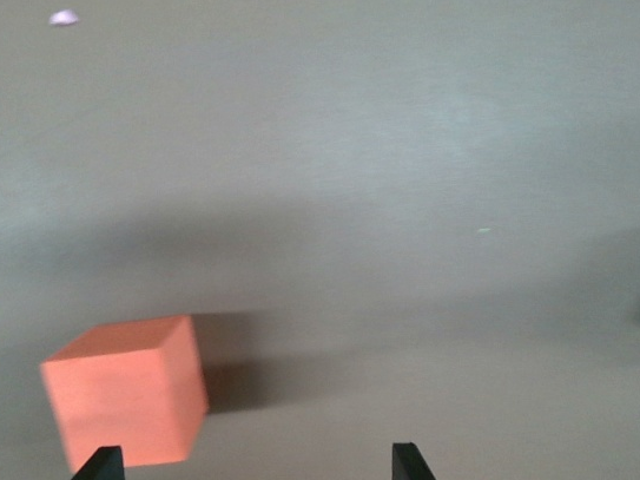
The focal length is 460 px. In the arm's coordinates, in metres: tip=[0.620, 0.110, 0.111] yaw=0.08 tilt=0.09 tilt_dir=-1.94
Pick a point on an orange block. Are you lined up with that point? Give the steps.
Orange block: pixel (125, 385)
Where the gripper would land: (276, 346)
Offset right in the image ≈ -0.069 m
Offset up in the image ≈ 0.001 m
Image right, in the arm's axes = (cos(yaw), sin(yaw)) = (cos(0.08), sin(0.08)) = (0.997, 0.080)
Image up, in the arm's axes = (-sin(yaw), cos(yaw)) = (-0.080, 0.997)
Move = offset right · image right + offset up · image up = -0.069 · (0.997, 0.080) + 0.001 · (-0.080, 0.997) = (-0.069, -0.005) m
New position = tip + move = (0.620, 0.110) + (-0.069, -0.005) = (0.551, 0.105) m
Length of the move = √((-0.069)² + (-0.005)²) = 0.069 m
Lined up (within 0.02 m)? 0.069 ≥ 0.02, so no
